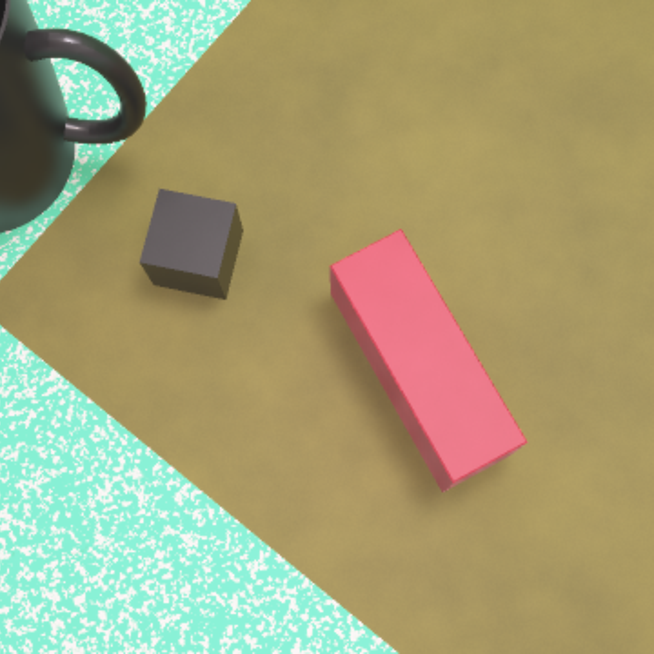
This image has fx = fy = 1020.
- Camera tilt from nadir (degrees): 14
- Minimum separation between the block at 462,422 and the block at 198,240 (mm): 42
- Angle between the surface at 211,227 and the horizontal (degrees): 0
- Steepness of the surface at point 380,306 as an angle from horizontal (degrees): 0
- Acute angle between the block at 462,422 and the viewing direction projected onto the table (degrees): 26
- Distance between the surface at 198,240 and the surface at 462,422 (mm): 122
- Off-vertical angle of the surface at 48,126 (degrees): 5
